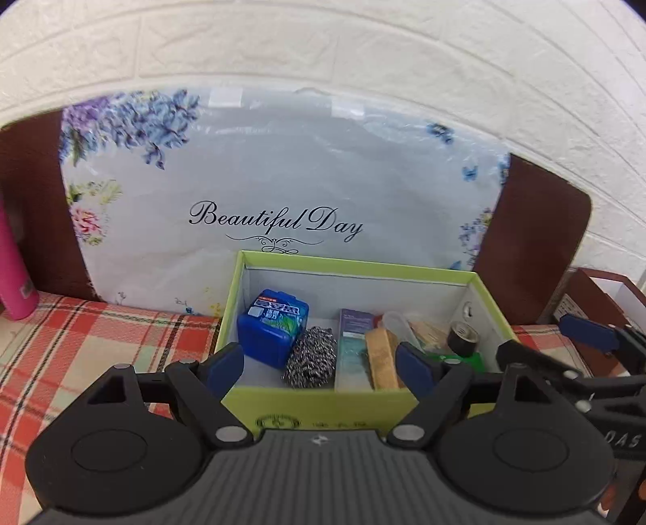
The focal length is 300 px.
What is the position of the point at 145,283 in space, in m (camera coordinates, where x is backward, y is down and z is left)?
(-0.323, 0.012, 0.212)

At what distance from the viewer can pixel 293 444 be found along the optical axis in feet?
0.188

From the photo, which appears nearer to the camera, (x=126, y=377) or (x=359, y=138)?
(x=126, y=377)

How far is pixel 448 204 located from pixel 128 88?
1.172 ft

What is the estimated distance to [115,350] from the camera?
0.274 metres

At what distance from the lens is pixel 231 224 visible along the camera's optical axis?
0.950 ft

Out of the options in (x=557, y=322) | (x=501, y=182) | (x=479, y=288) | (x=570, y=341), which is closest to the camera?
(x=501, y=182)

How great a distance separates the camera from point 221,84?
0.742ft

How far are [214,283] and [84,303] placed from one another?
204 mm

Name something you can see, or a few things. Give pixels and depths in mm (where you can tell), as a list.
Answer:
- black tape roll (463, 337): 284 mm
- blue pack (273, 327): 274 mm
- clear tube (398, 325)
- green box (355, 269): 323 mm
- plaid cloth (81, 343): 267 mm
- pink bottle (14, 279)

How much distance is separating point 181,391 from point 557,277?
20.34 inches

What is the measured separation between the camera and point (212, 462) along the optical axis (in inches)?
1.97

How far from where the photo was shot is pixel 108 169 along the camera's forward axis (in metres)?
0.235

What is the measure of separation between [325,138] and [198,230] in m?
0.156

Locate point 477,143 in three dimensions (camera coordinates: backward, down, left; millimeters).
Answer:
(-259, -135, -165)

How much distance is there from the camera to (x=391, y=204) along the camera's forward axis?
0.948 ft

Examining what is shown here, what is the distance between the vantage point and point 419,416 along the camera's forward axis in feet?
0.219

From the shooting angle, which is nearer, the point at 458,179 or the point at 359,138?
the point at 359,138
